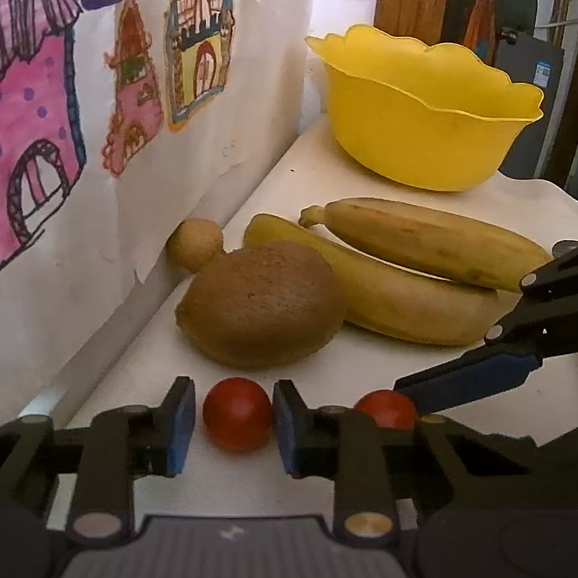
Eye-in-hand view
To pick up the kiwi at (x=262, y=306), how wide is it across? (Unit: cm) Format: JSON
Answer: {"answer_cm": 4.8}
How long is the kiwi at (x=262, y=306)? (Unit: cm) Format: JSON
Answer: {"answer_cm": 6.8}
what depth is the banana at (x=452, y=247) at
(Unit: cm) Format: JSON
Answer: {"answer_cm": 19.3}
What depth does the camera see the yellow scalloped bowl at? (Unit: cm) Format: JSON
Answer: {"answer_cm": 29.3}
